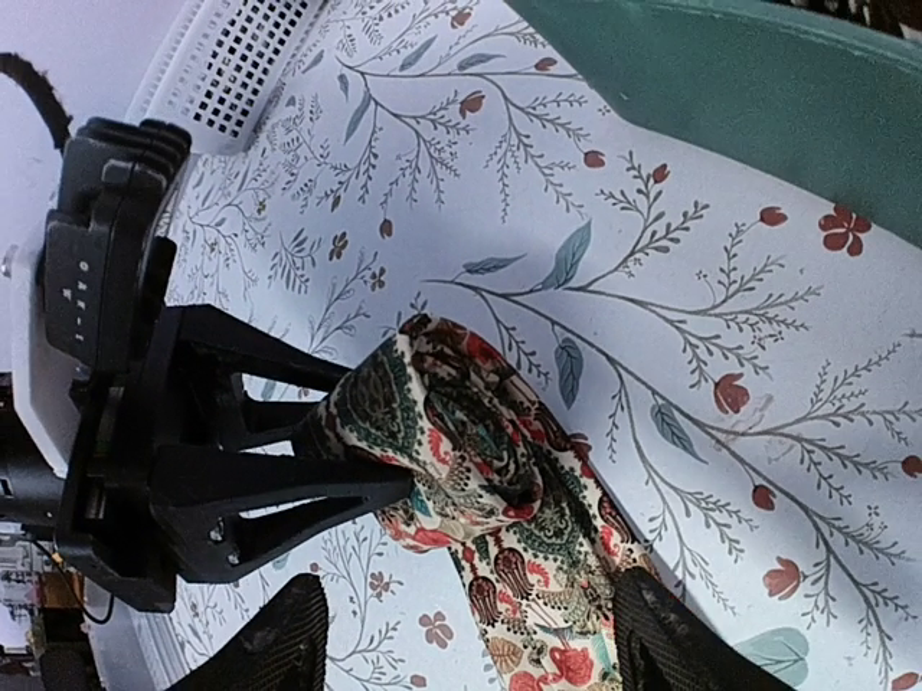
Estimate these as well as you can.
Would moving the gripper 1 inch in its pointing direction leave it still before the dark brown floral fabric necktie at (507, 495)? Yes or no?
Yes.
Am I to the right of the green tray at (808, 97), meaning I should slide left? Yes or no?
No.
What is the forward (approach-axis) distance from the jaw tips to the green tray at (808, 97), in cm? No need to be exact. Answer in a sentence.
The forward offset of the green tray at (808, 97) from the gripper's fingertips along the gripper's pointing direction is 2 centimetres.
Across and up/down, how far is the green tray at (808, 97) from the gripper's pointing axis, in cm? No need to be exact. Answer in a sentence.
The in-plane displacement from the gripper axis to the green tray at (808, 97) amounts to 7 centimetres to the right and 10 centimetres up.
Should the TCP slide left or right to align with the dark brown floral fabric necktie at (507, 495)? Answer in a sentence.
With the gripper as reference, the dark brown floral fabric necktie at (507, 495) sits to the right.
